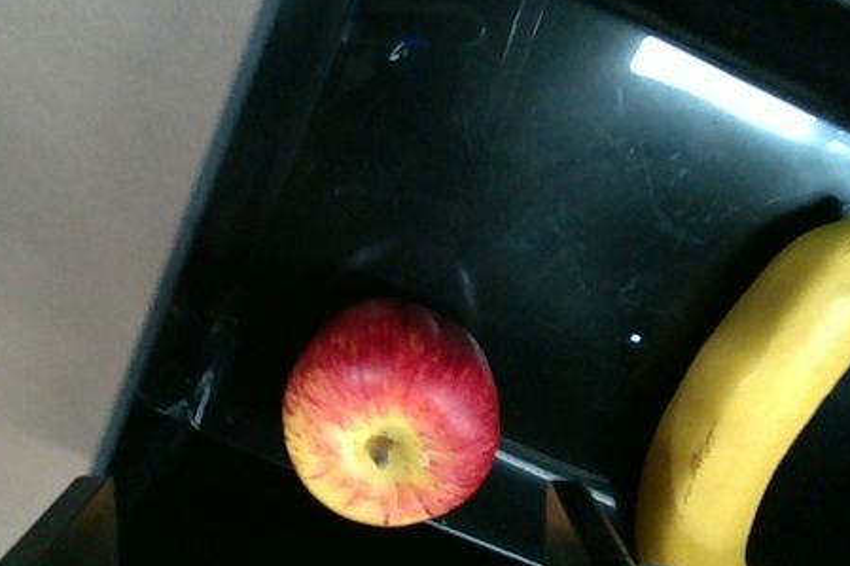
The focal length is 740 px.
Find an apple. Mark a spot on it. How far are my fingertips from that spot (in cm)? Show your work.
Where the fingertips would meet: pixel (331, 520), depth ≈ 16.4 cm
Apple: pixel (392, 411), depth ≈ 22.8 cm
Forward = object depth − fingertip depth = 22.8 − 16.4 = 6.4 cm
Right of the fingertips ≈ 1.5 cm
Down from the fingertips ≈ -1.0 cm
Total distance = √(forward² + right² + down²) = √(6.4² + 1.5² + (-1.0)²) = 6.6 cm
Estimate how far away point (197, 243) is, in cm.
18.6
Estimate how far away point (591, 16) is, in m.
0.253
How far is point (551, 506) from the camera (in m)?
0.144
